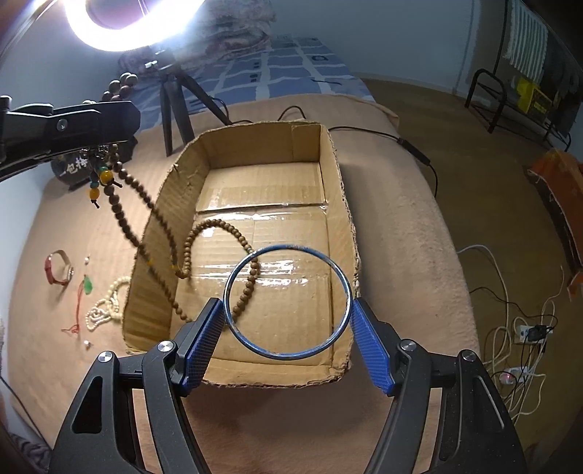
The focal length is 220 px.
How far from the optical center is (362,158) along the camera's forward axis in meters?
0.290

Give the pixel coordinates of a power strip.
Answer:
(524,332)

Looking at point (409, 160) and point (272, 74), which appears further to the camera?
point (272, 74)

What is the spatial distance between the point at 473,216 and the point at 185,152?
2.831 ft

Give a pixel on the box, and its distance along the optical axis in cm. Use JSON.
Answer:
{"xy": [335, 172], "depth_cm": 20.1}

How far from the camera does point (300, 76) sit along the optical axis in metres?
0.500

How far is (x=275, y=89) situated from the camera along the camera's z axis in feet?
1.495

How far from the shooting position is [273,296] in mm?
197

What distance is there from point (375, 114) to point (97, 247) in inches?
21.39

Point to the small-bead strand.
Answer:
(168,235)

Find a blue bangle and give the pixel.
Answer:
[235, 273]

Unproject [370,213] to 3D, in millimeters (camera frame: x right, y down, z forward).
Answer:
(96, -33, 242)

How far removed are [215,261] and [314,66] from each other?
699mm

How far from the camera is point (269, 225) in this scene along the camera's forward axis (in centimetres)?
23.8

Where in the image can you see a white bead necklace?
[105,306]

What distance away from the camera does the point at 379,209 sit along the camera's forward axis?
245 mm

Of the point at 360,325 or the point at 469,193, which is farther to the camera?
the point at 469,193

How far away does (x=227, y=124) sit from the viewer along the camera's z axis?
35.6cm

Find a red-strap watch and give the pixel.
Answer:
[58,271]

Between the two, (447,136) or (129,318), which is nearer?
(129,318)

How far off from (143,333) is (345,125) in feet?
1.302

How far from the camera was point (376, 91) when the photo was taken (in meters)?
1.074

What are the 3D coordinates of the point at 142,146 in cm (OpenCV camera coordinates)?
(-31.5, -20.9, 38.2)
